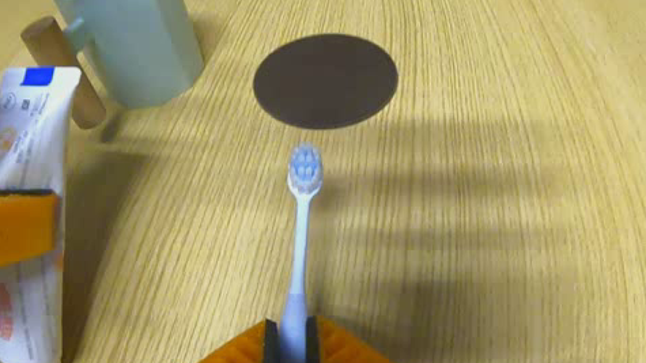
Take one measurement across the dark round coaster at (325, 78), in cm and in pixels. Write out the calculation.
Real size ≈ 8.8 cm
Opposite edges: (253, 81), (397, 81)
Size in the image = 397 − 253 = 144 px
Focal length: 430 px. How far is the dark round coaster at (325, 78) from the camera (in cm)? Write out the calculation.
Depth = focal length × real size / size in the image = 430 × 8.8 / 144 = 26.3 cm
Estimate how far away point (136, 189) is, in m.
0.222
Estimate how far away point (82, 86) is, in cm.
21.3
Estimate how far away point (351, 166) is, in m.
0.213
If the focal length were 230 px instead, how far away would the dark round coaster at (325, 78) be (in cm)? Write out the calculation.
Depth = focal length × real size / size in the image = 230 × 8.8 / 144 = 14.1 cm
